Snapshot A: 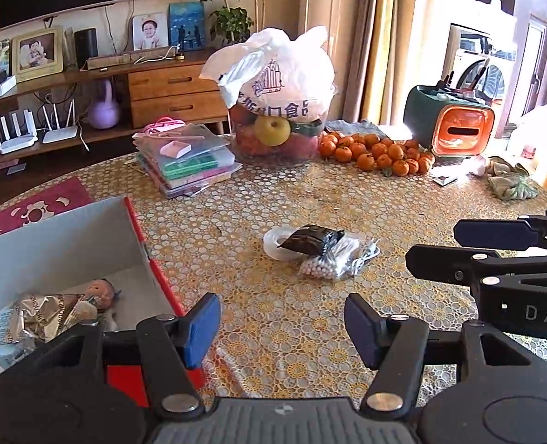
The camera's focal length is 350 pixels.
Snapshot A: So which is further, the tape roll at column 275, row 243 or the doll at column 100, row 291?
the tape roll

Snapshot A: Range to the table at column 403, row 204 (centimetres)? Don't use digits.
fifty-nine centimetres

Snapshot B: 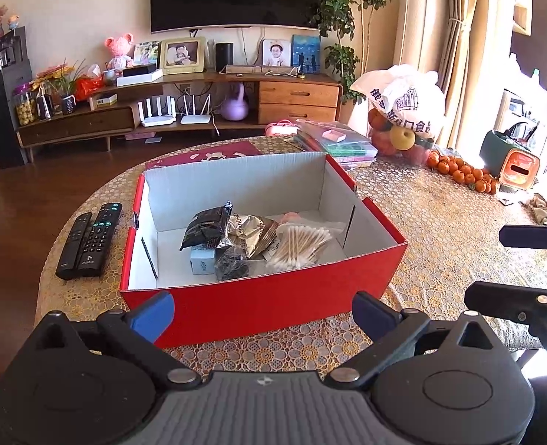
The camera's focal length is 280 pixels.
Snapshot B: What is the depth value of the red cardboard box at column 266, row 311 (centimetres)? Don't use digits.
twenty-six centimetres

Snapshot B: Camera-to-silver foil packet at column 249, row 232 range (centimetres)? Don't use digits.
thirty-seven centimetres

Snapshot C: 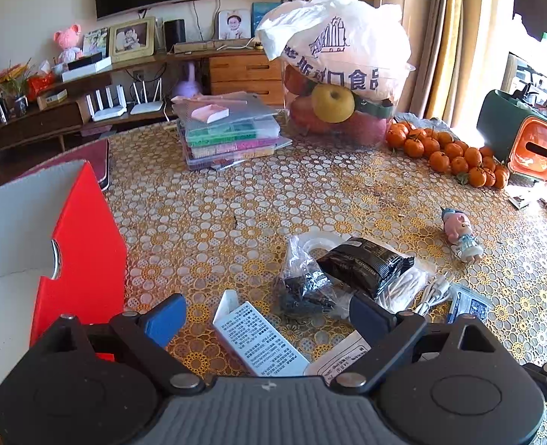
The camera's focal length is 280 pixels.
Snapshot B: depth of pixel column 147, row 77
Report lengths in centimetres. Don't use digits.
one hundred forty-seven centimetres

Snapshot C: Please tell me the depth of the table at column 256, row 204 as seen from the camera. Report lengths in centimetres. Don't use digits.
thirty-two centimetres

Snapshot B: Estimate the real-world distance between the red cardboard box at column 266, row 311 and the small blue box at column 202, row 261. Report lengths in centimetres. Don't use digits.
twelve centimetres

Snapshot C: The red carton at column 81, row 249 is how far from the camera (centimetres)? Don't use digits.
sixteen centimetres

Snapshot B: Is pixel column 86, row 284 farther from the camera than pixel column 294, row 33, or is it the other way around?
pixel column 294, row 33

